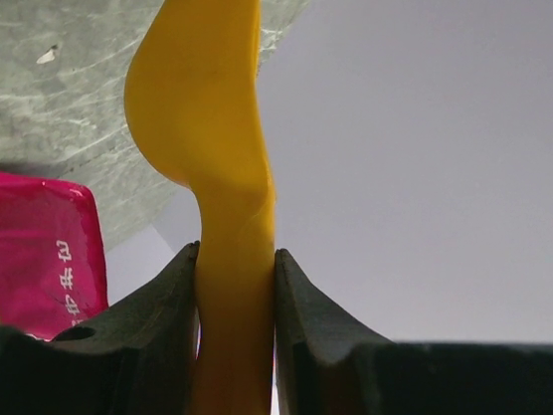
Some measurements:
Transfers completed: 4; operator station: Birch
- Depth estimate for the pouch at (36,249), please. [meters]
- 0.268 m.
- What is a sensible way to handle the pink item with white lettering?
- Grip it gently by an edge
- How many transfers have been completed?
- 4 transfers
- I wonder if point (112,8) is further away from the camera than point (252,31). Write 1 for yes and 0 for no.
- 1
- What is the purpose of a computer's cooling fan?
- It moves air through the computer to carry heat away from its components.
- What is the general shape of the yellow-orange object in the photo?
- Long, with a broad, curved end
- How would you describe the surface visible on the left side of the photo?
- It is a grey surface with lighter, uneven streaks.
